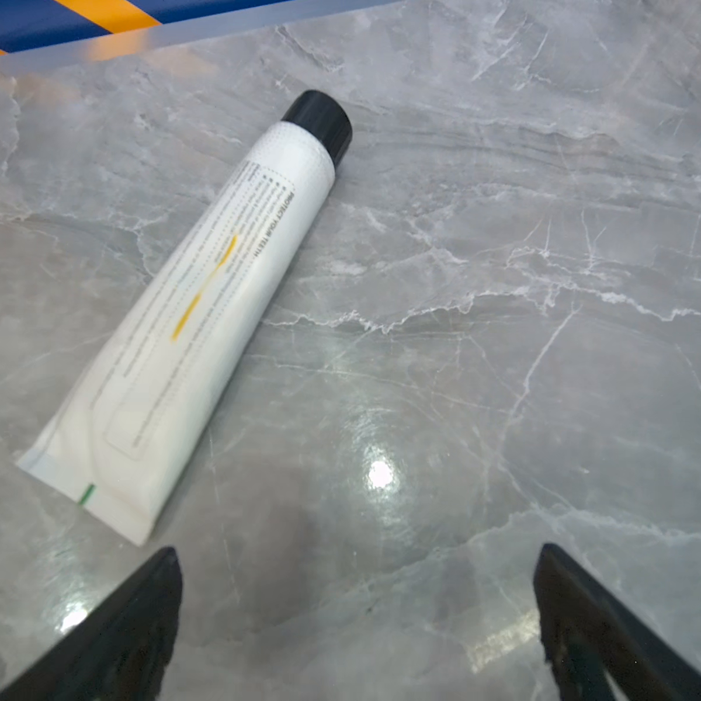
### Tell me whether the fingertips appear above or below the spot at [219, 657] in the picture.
Above

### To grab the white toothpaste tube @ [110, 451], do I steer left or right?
Left

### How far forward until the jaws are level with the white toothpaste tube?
Approximately 4.1 cm

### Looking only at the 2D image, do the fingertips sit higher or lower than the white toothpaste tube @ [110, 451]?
Lower

